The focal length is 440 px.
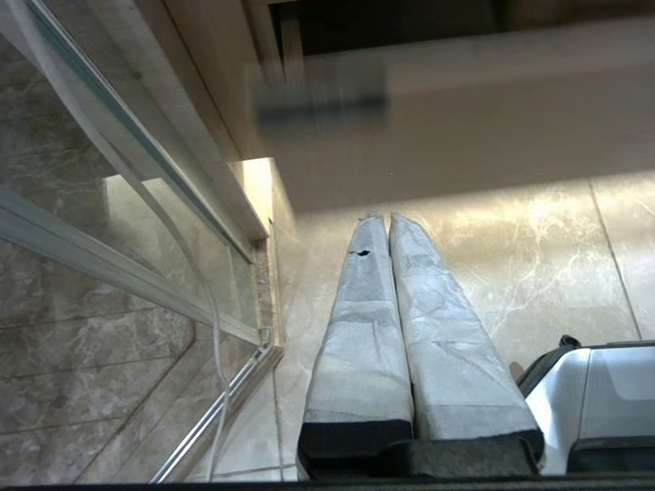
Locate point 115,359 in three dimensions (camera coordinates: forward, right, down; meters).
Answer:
(0.626, -0.303, 0.163)

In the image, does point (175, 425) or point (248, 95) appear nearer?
point (248, 95)

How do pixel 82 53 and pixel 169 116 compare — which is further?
pixel 169 116

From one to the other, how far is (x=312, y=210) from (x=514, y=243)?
0.34 m

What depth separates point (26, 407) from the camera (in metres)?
0.61

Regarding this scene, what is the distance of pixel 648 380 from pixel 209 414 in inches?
20.58

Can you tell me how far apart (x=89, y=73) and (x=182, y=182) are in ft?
0.48

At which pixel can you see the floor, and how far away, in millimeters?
(593, 260), 674 millimeters

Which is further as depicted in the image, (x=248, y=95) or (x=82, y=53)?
(x=248, y=95)

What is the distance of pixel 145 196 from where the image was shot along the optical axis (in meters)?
0.32

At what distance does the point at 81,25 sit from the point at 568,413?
501mm

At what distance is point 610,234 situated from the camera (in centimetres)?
68.5

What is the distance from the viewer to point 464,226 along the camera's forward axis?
71.1 cm

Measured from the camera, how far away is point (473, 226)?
709 mm

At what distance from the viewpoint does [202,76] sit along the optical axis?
0.40 m

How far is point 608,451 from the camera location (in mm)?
398

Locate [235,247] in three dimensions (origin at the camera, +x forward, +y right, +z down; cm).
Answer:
(58.2, -12.2, 0.4)

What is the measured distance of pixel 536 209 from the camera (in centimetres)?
71.0
